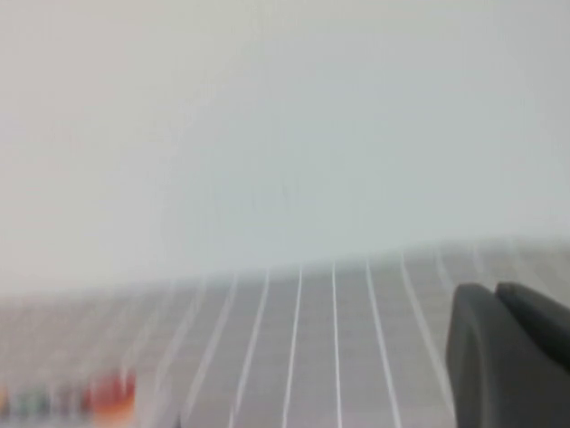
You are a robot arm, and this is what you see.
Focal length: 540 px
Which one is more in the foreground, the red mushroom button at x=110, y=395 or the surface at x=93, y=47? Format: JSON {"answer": "red mushroom button at x=110, y=395"}
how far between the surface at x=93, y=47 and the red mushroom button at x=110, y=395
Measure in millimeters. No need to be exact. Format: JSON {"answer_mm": 483}
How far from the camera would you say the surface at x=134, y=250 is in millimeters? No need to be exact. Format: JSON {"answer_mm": 805}
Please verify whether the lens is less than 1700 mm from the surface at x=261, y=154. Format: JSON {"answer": true}
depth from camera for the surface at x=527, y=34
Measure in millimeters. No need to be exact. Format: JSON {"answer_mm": 666}
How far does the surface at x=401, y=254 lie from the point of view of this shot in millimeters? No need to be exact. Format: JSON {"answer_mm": 772}
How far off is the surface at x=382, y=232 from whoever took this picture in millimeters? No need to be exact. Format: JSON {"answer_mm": 769}
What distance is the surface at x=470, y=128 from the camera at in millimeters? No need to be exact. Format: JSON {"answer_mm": 710}
